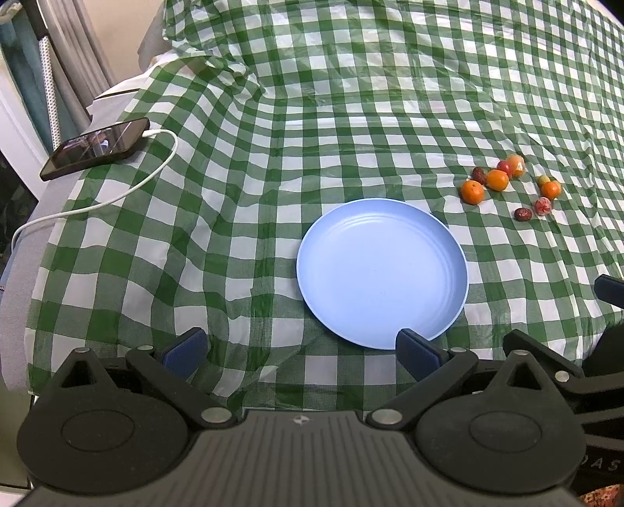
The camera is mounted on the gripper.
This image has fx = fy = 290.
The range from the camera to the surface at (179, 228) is 293 mm.
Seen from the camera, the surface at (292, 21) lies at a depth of 457 mm.
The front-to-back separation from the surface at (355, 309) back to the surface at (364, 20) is 141 mm.
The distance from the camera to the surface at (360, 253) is 347 mm.
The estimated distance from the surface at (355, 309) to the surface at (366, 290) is 27 mm.
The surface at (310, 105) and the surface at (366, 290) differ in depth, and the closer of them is the surface at (366, 290).
